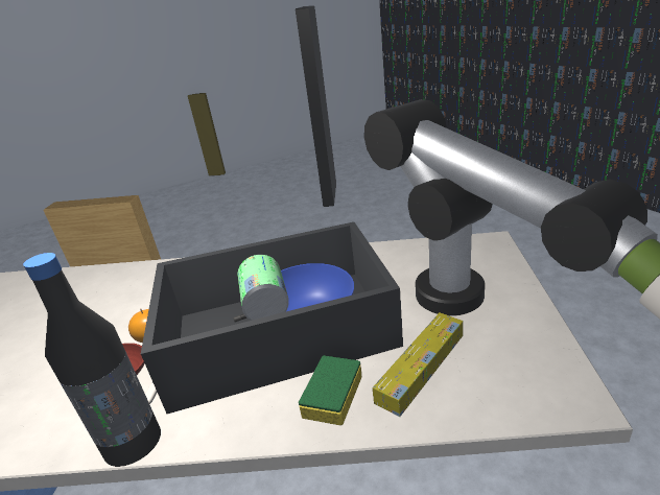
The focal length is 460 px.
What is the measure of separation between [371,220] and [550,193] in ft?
7.703

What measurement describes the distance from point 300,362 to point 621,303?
1.818m

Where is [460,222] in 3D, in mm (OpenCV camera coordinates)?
(213, -40, 727)

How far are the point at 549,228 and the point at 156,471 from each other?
0.634 metres

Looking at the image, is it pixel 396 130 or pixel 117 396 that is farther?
pixel 396 130

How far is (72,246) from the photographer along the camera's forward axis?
2597mm

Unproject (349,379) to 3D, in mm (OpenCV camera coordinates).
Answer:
(30, 194, 670)

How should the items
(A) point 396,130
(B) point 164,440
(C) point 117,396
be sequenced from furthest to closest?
(A) point 396,130 > (B) point 164,440 > (C) point 117,396

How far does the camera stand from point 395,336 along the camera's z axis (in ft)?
2.456

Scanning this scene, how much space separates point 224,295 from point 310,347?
0.917 feet

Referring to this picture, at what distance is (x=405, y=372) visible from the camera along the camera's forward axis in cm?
66.4

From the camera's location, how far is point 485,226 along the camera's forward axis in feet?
8.902

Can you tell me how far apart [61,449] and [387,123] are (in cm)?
68.3

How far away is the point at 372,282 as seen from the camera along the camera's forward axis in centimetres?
82.8

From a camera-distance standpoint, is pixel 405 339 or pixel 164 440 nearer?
pixel 164 440

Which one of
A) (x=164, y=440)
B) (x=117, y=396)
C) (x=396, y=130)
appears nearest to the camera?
(x=117, y=396)

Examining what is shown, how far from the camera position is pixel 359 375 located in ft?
2.300

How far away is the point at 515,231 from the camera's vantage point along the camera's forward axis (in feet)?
8.569

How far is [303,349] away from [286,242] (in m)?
0.255

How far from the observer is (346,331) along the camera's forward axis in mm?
719

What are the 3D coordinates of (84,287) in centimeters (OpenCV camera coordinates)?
(-54.3, 8.9, 107.4)

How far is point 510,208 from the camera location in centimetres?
66.6
